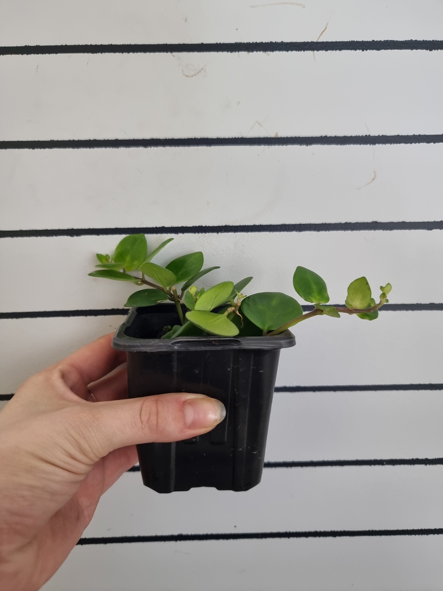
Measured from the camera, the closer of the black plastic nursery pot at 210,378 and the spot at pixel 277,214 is the black plastic nursery pot at 210,378.
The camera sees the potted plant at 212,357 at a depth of 16.3 cm.
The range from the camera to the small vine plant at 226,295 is 16.2 cm.
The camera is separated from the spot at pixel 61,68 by 19.0 cm.
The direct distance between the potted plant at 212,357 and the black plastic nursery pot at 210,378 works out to 1.0 cm.
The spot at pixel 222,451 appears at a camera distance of 18.1 cm.
